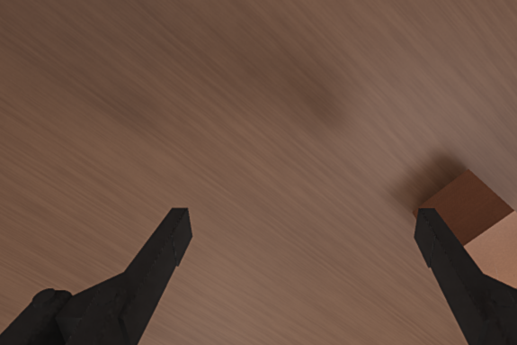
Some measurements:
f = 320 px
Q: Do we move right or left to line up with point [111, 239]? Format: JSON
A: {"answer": "left"}
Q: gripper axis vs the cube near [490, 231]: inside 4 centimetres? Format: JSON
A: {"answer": false}
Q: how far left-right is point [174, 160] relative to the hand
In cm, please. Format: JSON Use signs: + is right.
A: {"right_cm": -6.8}
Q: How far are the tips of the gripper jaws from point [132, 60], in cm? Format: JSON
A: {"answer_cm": 11.0}
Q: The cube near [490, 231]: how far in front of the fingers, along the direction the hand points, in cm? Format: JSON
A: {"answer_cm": 1.8}
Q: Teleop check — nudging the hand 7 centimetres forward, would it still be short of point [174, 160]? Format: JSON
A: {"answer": false}
